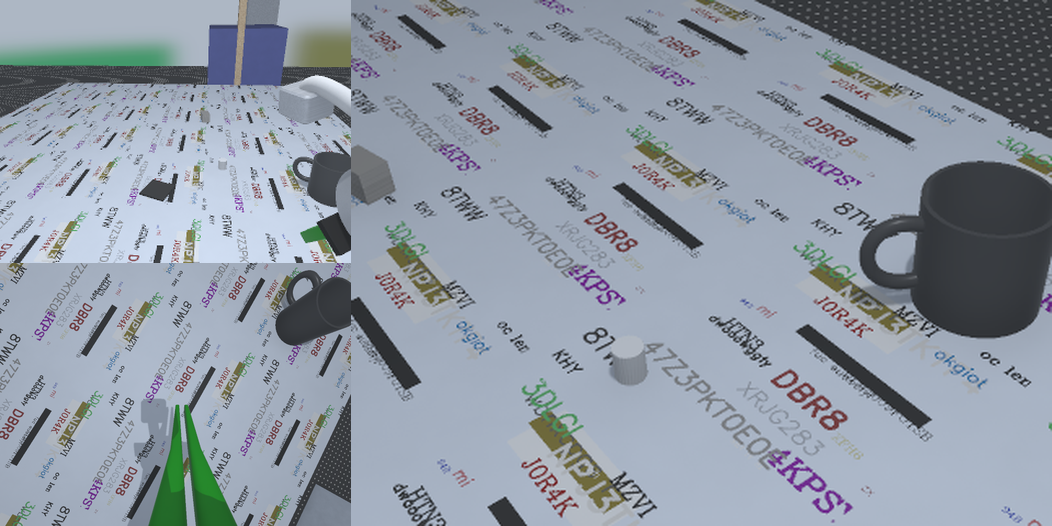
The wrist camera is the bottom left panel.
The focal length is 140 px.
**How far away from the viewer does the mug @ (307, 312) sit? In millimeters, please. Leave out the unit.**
230

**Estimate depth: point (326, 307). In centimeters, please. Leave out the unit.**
26.4

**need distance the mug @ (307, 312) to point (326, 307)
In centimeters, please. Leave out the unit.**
8.0

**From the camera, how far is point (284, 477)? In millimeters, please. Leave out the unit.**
290

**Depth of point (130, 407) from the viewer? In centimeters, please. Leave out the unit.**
25.5

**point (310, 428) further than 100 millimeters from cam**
yes

